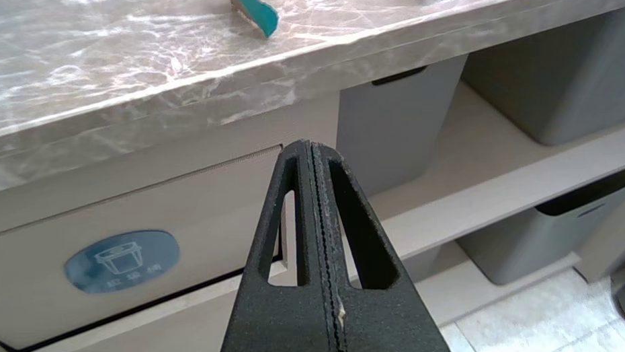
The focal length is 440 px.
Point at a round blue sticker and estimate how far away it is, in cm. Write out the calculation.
Location: (132, 257)
Edge pixels: (68, 279), (177, 243)
Size in pixels = √((177 - 68)² + (279 - 243)²) = 115 px
True size ≈ 10.3 cm
Distance = focal length × true size / size in pixels = 440 × 10.3 / 115 = 39.4 cm
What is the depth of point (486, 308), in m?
1.03
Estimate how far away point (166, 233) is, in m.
0.41
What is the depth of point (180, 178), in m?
0.36
